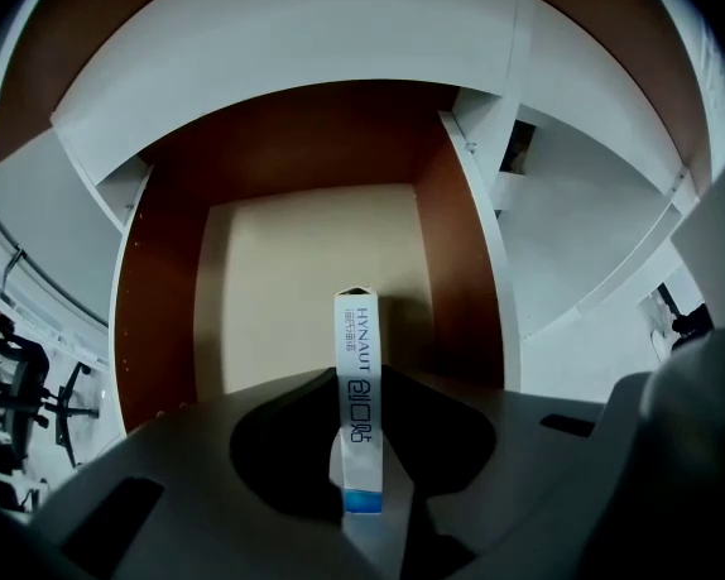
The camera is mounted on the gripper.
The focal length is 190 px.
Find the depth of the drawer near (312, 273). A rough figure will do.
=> 19 cm or so.
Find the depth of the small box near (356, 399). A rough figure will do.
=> 9 cm or so.
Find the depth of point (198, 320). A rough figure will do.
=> 18 cm or so.
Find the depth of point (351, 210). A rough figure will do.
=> 20 cm or so.
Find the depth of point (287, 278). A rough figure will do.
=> 19 cm or so.
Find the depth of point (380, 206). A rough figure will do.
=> 20 cm or so.
